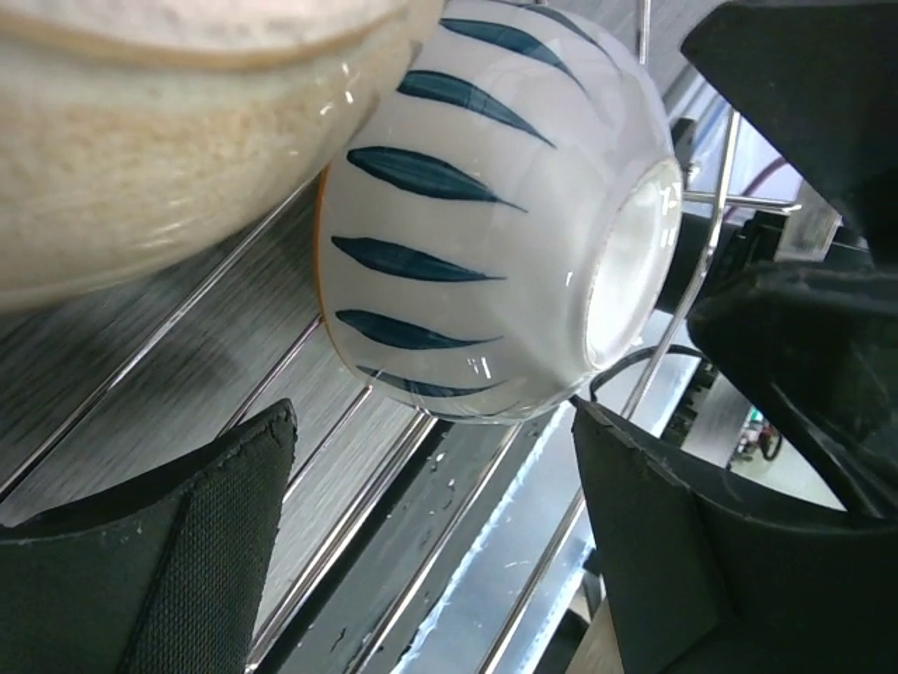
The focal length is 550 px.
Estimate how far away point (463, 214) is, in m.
0.11
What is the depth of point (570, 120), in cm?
11.3
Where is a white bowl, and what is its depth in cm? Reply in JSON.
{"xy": [491, 226], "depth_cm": 10.9}
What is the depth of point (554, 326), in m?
0.12
